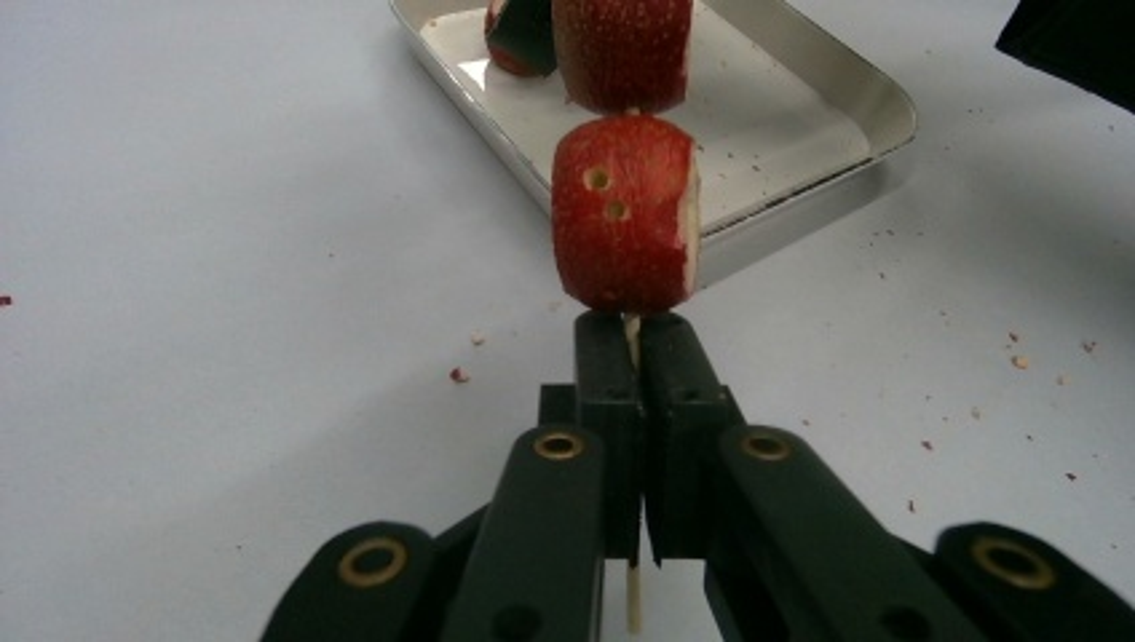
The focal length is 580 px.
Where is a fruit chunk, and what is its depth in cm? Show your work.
Position in the image: (625, 167)
Endpoints: (626, 116), (626, 311)
Apparent size = 311 - 116 = 195 px
Actual size ≈ 2.8 cm
Distance = focal length * actual size / apparent size = 580 * 2.8 / 195 = 8.3 cm
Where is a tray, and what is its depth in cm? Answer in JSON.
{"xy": [793, 113], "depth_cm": 21.9}
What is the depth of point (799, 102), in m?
0.223
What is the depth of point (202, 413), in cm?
12.3
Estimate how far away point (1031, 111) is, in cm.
25.7
